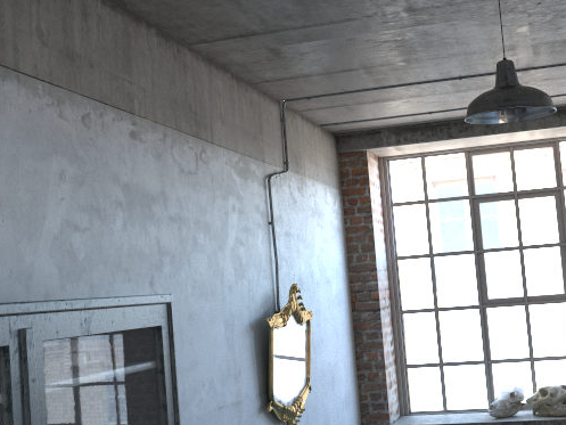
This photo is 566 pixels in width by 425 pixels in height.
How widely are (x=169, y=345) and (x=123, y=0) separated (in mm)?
2155

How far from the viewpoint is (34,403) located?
305cm

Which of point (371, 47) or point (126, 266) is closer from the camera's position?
point (126, 266)

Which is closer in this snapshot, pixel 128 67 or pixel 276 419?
pixel 128 67

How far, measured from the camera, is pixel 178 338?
584cm

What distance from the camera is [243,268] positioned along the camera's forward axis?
23.5 ft

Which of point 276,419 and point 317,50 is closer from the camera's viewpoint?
point 317,50

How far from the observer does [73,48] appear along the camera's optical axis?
4895 mm

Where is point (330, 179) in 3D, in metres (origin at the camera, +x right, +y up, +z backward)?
(0.49, 0.34, -10.25)

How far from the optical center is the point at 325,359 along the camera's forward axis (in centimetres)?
926

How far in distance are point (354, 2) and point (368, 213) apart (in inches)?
196

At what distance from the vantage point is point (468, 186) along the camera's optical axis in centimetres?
1112

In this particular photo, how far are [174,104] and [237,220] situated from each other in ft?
4.13

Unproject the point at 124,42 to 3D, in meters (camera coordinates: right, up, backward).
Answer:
(-0.86, 0.93, -5.50)

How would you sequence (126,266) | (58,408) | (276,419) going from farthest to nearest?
(276,419)
(126,266)
(58,408)

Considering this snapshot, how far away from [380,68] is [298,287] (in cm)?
206

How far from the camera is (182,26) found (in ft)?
19.8

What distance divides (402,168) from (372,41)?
4.67m

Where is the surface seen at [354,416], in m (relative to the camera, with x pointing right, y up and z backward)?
(0.73, -2.07, -10.25)

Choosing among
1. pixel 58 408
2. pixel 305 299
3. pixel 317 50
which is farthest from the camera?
pixel 305 299

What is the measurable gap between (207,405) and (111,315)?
2.68 m

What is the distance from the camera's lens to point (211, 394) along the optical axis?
6278mm

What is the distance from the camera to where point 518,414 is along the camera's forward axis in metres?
10.5
